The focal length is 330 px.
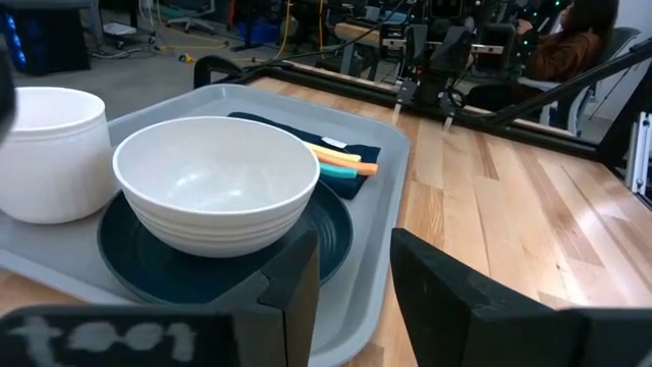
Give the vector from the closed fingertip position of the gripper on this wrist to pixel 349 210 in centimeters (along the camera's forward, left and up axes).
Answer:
(25.4, -1.4, -0.7)

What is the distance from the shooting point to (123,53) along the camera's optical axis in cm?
335.7

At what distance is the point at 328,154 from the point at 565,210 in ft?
1.117

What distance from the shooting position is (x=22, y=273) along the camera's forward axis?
0.206 meters

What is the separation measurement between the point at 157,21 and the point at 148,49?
0.902m

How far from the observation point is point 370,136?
0.543 meters

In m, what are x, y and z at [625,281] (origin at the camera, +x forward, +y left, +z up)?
(0.345, -0.314, -0.100)

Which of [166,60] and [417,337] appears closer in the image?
[417,337]

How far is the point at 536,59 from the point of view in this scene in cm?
199.8

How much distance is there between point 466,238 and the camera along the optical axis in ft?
1.181

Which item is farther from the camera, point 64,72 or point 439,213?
point 64,72

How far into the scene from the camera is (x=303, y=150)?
11.49 inches

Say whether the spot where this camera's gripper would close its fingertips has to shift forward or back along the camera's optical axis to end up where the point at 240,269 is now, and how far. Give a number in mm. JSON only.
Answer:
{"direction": "forward", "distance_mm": 147}

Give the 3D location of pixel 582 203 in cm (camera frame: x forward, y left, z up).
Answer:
(48.2, -37.6, -2.4)

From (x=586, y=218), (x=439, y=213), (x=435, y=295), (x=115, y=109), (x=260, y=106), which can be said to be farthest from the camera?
(x=115, y=109)

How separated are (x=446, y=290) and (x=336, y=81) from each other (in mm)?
744

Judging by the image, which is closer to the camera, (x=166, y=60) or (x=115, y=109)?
(x=115, y=109)

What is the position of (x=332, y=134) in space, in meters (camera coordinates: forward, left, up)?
(0.528, -0.007, 0.084)

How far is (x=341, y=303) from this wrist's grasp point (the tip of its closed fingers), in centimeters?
16.2

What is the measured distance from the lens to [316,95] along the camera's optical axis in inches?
27.56

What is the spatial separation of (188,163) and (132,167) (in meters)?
0.057

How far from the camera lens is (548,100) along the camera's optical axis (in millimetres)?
637

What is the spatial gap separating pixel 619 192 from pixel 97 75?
3480mm

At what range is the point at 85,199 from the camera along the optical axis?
0.867 feet

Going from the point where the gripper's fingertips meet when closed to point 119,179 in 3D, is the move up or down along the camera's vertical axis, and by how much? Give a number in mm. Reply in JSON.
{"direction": "up", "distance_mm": 23}

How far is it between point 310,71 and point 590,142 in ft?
2.068

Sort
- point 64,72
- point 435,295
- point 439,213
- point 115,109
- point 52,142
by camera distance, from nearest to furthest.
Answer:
point 435,295, point 52,142, point 439,213, point 115,109, point 64,72
